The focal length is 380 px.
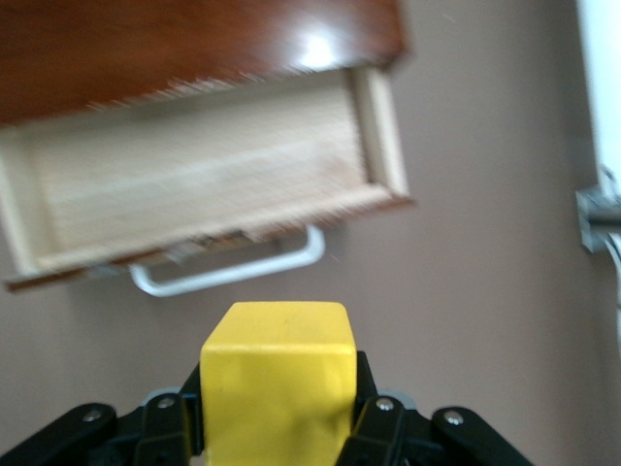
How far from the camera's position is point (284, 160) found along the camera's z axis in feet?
1.192

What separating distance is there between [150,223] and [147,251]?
0.232 feet

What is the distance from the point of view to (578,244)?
559mm

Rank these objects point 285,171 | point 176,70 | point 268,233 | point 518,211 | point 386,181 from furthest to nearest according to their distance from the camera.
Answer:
1. point 518,211
2. point 285,171
3. point 386,181
4. point 268,233
5. point 176,70

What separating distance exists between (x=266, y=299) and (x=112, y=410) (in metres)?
0.394

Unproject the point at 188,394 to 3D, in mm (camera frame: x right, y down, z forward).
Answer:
(-41, 53, 124)

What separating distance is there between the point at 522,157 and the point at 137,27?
1.671ft

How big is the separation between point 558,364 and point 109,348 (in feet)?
2.114

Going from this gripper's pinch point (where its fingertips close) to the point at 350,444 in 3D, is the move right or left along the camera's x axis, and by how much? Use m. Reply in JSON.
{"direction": "right", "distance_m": 0.020}

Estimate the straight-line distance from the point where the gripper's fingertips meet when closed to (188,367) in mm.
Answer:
381

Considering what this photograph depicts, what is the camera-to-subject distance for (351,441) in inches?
3.60

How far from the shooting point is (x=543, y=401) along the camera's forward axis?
0.568 meters

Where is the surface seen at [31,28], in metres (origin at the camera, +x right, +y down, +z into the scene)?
(-0.187, -0.137, 0.248)

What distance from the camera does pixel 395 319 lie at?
52.8 cm

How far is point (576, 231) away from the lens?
0.557 meters

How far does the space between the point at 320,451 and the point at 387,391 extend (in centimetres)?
44.7

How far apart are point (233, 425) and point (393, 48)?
0.272m

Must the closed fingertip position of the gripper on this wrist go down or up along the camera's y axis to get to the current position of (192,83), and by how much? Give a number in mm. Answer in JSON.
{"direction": "up", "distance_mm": 166}

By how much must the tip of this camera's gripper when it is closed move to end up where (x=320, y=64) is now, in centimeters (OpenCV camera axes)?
(1.6, -18.4, 11.1)

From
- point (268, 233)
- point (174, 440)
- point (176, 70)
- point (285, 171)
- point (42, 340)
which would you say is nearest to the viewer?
point (174, 440)

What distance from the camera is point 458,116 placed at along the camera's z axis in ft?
1.708

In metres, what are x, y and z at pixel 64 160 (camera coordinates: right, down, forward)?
(-0.225, -0.067, 0.336)

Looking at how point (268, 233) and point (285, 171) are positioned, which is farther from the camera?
point (285, 171)

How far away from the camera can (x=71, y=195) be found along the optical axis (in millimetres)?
340

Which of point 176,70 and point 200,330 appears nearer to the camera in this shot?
point 176,70

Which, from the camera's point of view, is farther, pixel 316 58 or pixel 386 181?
pixel 386 181

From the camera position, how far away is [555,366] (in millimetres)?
567
